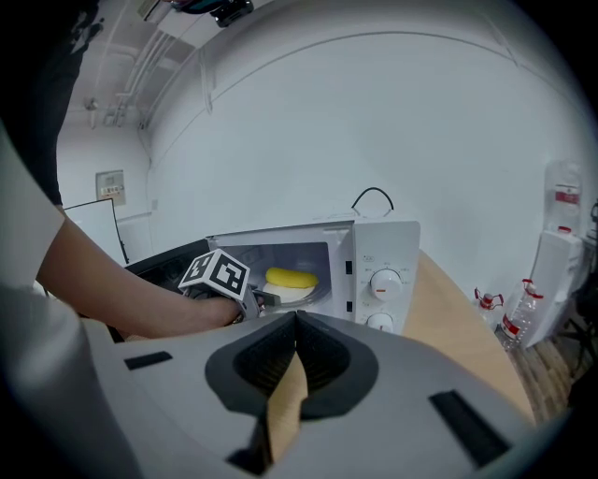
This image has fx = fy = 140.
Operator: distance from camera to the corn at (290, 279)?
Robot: 37.1 cm
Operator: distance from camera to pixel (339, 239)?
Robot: 19.6 cm
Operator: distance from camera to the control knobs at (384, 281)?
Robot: 14.4 cm
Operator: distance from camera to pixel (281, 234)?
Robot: 23.3 cm
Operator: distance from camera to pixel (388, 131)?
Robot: 49.8 cm
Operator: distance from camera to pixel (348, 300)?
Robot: 21.6 cm
